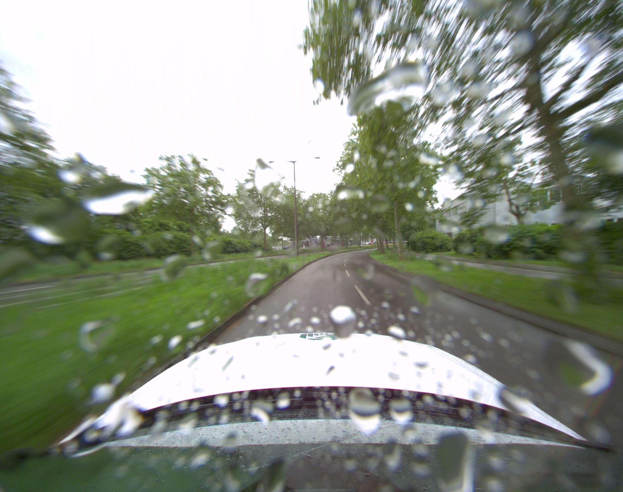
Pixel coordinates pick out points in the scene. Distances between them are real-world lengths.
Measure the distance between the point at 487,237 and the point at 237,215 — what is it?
103ft

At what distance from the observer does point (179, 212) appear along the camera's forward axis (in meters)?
26.1

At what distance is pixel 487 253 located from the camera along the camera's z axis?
753 inches

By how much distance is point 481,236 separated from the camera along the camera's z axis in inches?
741

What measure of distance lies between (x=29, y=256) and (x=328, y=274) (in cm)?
2324

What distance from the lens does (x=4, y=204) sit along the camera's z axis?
770 inches

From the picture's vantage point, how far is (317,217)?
55785 mm

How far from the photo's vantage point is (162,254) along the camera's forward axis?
27988 millimetres

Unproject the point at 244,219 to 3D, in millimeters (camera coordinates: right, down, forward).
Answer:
(-11165, -3854, 36278)

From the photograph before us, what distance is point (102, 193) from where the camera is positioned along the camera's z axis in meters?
30.1

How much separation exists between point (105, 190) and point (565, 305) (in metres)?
41.7

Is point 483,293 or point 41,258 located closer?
point 483,293

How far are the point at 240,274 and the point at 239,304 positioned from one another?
5.97 feet

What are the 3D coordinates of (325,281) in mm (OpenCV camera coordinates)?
(437, 1605, 10348)

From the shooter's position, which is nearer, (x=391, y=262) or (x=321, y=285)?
(x=321, y=285)

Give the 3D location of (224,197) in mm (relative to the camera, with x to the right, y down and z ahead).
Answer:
(-10315, -5280, 26282)

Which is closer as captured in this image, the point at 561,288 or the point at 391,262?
the point at 561,288

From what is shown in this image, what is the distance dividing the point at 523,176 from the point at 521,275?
3739mm

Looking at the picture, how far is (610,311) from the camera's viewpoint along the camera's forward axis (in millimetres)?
4414

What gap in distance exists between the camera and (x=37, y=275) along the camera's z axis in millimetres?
11690

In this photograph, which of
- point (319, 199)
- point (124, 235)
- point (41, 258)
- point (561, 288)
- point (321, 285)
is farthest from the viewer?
point (319, 199)

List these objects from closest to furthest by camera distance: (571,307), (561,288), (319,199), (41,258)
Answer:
(571,307) → (561,288) → (41,258) → (319,199)

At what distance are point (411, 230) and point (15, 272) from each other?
59.1 meters
